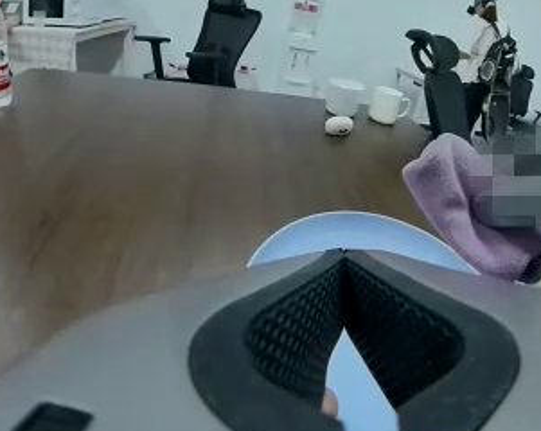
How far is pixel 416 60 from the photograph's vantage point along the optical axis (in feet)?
2.53

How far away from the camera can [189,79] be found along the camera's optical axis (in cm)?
181.6

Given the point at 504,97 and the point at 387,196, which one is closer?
the point at 387,196

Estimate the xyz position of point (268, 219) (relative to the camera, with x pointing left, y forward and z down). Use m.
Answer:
(0.002, 0.361, 0.006)

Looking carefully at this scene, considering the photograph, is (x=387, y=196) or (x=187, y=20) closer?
(x=387, y=196)

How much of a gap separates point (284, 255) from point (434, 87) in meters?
0.68

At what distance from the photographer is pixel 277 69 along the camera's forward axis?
7.728ft

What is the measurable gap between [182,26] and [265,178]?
2510mm

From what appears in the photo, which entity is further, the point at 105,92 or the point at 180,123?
the point at 105,92

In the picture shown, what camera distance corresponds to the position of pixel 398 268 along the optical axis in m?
0.09

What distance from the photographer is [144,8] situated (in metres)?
2.01

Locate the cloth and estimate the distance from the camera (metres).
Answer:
(466, 198), 0.164 metres

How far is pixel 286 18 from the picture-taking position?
6.863 feet

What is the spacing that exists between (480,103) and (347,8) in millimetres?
1603

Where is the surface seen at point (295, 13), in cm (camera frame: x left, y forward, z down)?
(-15.3, 204.9, -184.1)

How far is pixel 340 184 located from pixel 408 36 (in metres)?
0.71

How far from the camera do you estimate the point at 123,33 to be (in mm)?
2097

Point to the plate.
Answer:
(297, 239)

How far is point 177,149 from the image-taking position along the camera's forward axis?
0.46 metres
